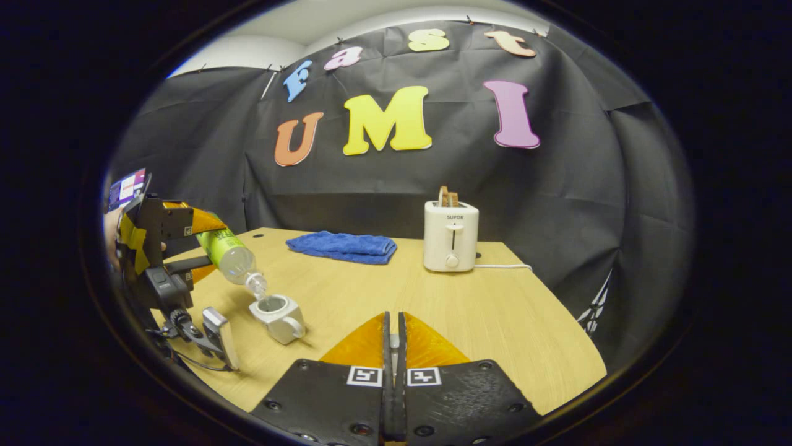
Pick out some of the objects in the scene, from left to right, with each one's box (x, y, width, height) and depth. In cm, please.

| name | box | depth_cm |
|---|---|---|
| white mug | [249, 294, 57, 50] | 18.1 |
| orange letter | [274, 112, 50, 55] | 79.5 |
| blue towel | [286, 231, 111, 34] | 52.5 |
| yellow letter | [343, 86, 89, 69] | 58.3 |
| white toaster | [424, 201, 55, 71] | 40.5 |
| pink letter | [483, 81, 57, 68] | 43.8 |

